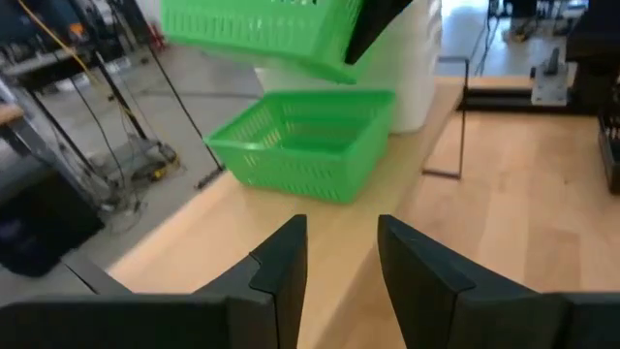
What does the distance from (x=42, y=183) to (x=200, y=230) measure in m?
2.124

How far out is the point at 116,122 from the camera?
132.20 inches

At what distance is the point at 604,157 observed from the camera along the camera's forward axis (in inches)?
16.72

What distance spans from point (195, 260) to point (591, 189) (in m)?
0.489

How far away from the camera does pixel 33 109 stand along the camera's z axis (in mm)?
2360

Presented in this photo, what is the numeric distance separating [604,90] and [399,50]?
0.459 metres

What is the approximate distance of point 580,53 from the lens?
1.597ft

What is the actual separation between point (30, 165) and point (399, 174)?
7.560 feet

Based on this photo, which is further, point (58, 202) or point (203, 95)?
point (203, 95)

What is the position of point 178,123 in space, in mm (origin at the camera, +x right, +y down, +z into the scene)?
(-1446, -582, 3377)

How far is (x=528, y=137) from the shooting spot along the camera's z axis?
52.6 cm

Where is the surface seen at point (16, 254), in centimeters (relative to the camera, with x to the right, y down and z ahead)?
(-168.6, 43.8, 177.0)

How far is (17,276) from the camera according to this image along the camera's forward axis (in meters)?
1.927

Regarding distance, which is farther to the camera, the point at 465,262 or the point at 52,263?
the point at 52,263

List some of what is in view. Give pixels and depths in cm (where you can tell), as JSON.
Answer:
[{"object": "green mesh basket", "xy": [259, 28]}, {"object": "light-wood shelf", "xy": [504, 184], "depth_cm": 44.9}]

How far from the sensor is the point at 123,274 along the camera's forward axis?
9.89 inches

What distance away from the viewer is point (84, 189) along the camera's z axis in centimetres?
218.2

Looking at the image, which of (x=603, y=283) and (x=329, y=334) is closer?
(x=329, y=334)
